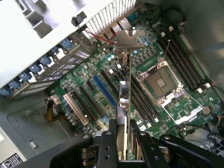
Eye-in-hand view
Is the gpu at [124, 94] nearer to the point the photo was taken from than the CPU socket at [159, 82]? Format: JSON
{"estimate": true}
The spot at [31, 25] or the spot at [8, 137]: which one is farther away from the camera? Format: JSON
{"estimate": "spot at [31, 25]"}
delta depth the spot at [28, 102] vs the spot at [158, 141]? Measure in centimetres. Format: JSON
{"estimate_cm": 15.6}
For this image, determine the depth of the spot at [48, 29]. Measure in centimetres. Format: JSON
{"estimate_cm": 32.4}
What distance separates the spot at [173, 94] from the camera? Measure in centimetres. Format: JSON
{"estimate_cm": 31.0}
